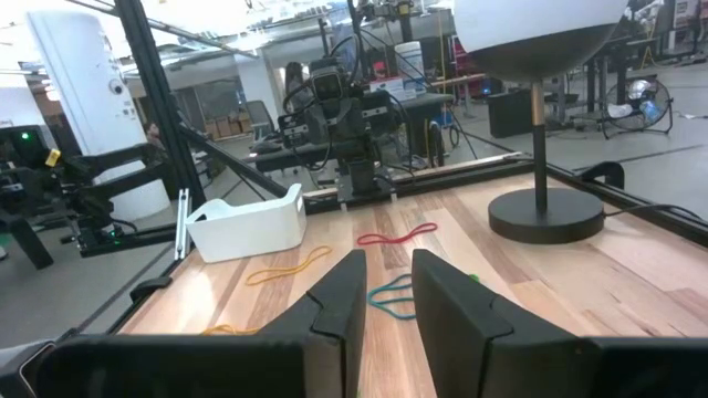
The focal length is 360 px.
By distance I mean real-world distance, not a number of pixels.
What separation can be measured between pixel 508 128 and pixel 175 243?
4.765 m

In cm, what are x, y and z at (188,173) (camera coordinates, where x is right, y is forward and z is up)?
(-34.4, 73.6, 5.9)

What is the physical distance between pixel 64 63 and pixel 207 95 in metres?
1.394

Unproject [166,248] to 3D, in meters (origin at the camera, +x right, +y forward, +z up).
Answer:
(-0.418, 0.789, -0.103)

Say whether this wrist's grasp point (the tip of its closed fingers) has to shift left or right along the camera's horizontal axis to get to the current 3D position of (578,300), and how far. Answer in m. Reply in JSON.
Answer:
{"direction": "right", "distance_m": 0.216}

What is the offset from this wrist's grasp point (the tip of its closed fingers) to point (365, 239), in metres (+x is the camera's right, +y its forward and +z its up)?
(0.006, 0.491, -0.044)

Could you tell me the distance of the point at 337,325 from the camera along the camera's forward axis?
2.43 inches

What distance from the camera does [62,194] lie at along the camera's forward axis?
733 millimetres

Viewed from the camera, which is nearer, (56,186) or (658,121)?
(56,186)

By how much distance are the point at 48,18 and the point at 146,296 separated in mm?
3983

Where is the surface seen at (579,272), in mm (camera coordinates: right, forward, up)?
(254, 405, -80)

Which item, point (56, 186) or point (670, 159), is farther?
point (670, 159)

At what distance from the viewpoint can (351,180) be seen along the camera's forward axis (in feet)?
2.505

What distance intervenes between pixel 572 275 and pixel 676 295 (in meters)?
0.088

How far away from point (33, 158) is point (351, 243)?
680mm

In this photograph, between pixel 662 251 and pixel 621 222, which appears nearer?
pixel 662 251

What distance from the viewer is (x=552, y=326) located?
0.203 ft

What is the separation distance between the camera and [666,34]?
4487mm

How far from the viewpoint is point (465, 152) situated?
377.1 centimetres

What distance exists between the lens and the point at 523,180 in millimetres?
720

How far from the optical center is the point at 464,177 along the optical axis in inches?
30.23

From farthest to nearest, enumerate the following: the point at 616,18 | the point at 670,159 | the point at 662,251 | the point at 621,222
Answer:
1. the point at 670,159
2. the point at 621,222
3. the point at 662,251
4. the point at 616,18

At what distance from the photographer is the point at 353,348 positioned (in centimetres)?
7.3

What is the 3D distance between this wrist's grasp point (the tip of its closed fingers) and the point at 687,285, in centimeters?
40.3

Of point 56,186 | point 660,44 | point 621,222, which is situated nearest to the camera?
point 621,222

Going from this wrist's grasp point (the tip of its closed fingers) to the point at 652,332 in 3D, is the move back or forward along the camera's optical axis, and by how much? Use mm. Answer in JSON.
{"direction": "forward", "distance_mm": 197}
